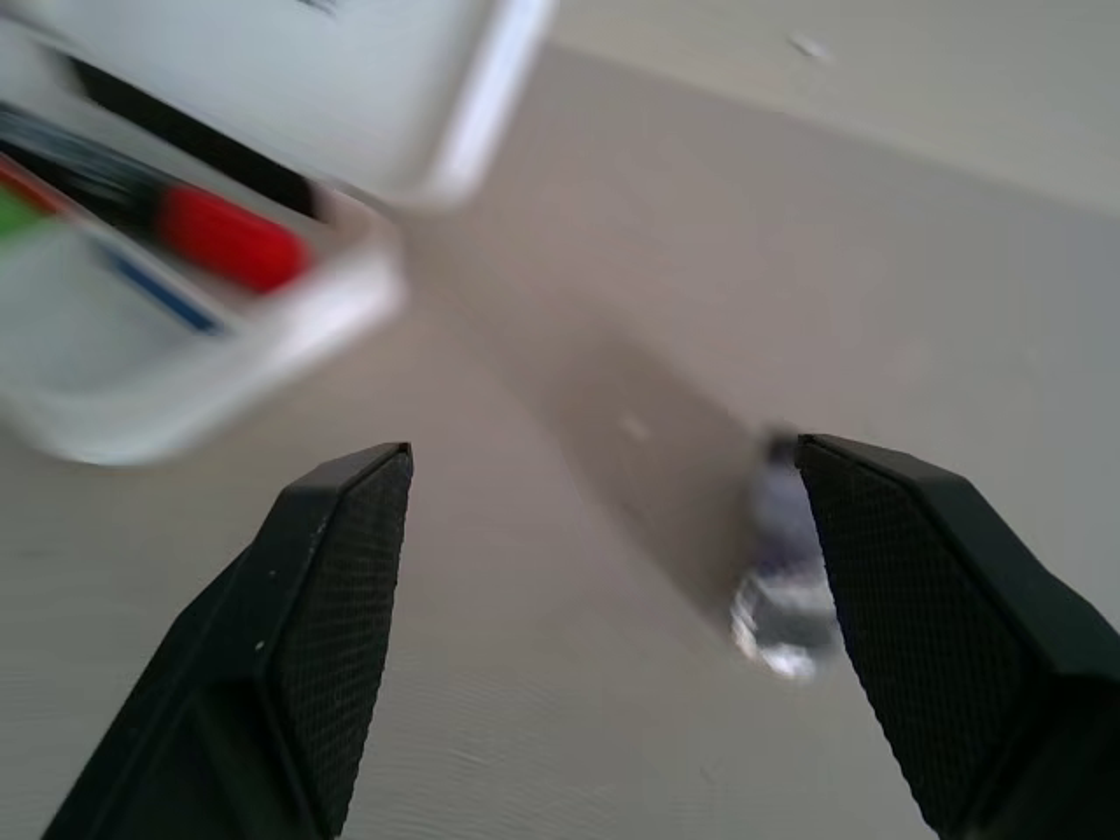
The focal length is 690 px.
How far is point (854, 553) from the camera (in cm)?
8.6
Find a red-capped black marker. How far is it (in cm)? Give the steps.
Position in the image: (212, 231)
Opposite edges: (131, 232), (158, 171)
Size in the image = √((158 − 131)² + (232 − 171)²) = 67 px
Actual size ≈ 1.7 cm
Depth = focal length × actual size / size in the image = 690 × 1.7 / 67 = 17.5 cm
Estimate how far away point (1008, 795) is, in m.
0.06
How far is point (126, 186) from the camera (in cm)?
17.6
